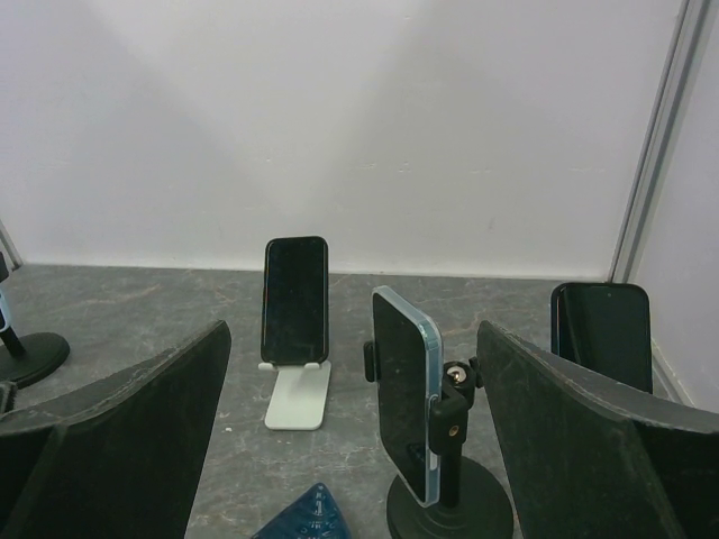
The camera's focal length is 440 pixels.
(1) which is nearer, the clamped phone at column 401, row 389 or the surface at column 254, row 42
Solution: The clamped phone at column 401, row 389
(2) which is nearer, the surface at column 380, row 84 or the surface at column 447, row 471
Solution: The surface at column 447, row 471
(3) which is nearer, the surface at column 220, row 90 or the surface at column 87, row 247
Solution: The surface at column 220, row 90
